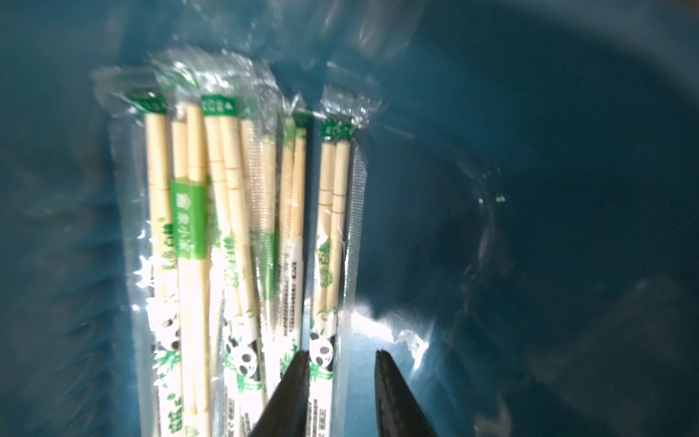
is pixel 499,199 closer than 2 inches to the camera no
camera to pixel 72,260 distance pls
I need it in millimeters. 86 millimeters
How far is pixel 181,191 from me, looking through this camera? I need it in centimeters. 8.6 centimeters
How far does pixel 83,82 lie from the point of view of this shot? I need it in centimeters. 7.1 centimeters
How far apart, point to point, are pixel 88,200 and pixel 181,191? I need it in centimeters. 3.3 centimeters
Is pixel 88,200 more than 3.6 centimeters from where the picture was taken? yes
